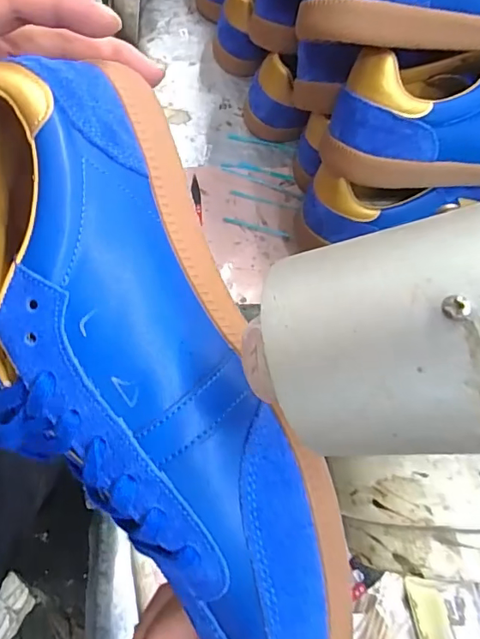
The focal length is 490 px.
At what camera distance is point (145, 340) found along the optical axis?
6.61 inches

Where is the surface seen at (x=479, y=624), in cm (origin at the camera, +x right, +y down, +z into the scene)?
(16.4, 21.9, 43.9)

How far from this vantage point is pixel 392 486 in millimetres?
295

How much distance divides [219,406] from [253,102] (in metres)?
0.42

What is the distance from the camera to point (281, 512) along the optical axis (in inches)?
7.01

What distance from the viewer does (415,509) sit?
28.8 centimetres

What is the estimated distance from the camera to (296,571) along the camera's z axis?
0.582 ft

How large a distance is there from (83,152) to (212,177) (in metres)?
0.37

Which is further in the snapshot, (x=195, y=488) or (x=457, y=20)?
(x=457, y=20)

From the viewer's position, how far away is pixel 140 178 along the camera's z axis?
18.4cm

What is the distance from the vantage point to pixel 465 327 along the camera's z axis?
0.11m

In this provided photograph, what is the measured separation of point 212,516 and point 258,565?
0.071ft

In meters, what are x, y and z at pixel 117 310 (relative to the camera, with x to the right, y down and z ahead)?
(-0.044, -0.004, 0.165)

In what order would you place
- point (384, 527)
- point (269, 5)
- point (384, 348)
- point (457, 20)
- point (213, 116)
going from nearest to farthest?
1. point (384, 348)
2. point (384, 527)
3. point (457, 20)
4. point (269, 5)
5. point (213, 116)

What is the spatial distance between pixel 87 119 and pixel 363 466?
9.30 inches

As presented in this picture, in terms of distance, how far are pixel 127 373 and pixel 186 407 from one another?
0.02 metres

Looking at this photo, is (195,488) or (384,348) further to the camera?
(195,488)

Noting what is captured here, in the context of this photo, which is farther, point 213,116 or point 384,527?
point 213,116

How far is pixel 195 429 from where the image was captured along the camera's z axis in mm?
170

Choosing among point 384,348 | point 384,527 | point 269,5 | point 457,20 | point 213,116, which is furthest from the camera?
point 213,116

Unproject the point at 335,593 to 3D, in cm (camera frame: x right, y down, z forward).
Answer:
(2.8, 9.2, 19.1)

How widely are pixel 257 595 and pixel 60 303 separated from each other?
0.378 feet

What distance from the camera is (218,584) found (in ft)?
0.58
